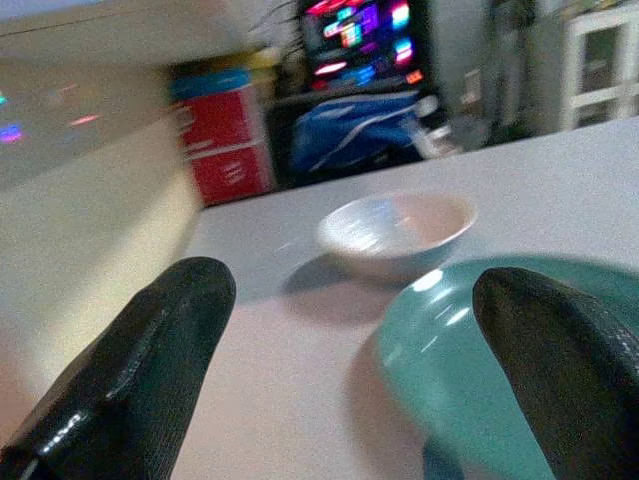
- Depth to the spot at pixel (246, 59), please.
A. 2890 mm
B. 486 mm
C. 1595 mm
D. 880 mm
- D
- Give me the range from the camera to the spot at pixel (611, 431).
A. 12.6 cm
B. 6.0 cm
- B
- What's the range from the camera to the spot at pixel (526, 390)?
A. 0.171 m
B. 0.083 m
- B
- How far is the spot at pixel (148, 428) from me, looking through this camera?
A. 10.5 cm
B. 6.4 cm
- B
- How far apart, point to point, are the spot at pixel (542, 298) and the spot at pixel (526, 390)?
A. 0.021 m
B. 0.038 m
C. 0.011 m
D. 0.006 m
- A
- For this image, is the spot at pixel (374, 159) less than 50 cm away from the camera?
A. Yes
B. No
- B
